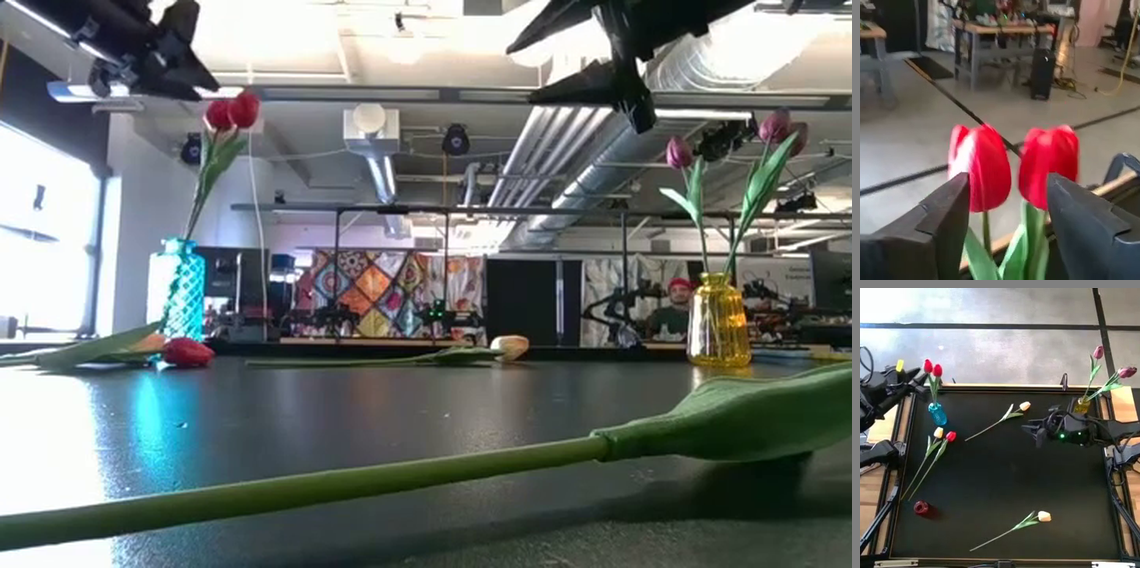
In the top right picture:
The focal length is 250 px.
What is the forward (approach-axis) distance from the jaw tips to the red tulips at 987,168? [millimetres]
26
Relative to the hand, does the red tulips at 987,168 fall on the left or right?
left
